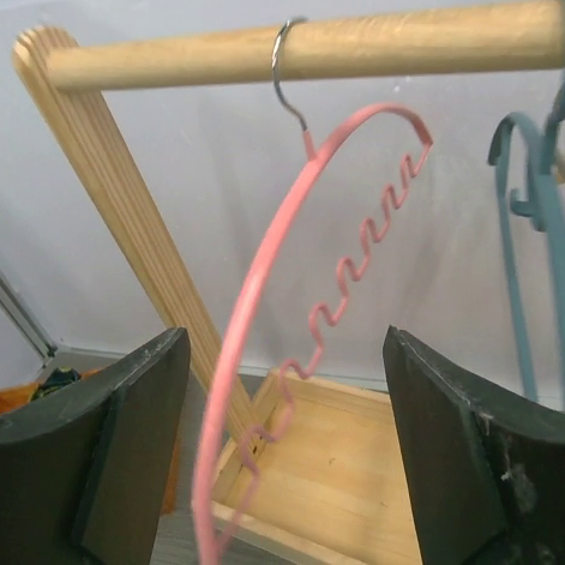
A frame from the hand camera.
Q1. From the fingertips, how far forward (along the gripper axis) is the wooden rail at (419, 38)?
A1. The wooden rail at (419, 38) is 5.3 inches ahead.

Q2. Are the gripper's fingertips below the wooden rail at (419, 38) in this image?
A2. Yes.

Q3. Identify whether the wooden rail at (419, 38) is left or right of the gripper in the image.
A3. Right, no doubt.

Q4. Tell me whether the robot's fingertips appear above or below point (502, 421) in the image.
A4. In the image, the robot's fingertips are above point (502, 421).

